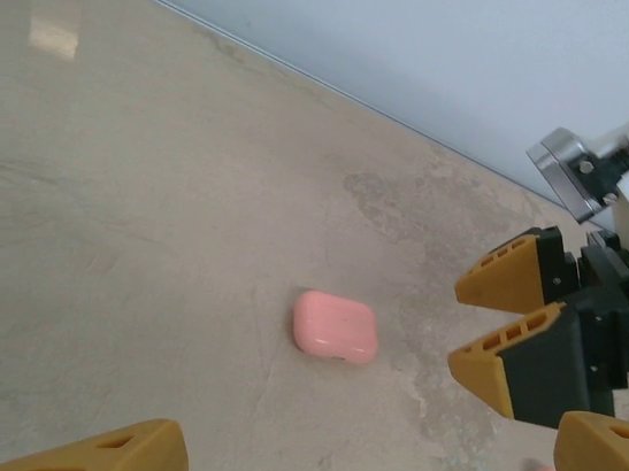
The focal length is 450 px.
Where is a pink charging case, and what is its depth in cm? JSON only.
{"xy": [334, 326], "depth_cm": 28.7}
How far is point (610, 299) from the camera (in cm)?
19.4
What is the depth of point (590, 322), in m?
0.191
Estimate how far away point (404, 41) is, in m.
0.567
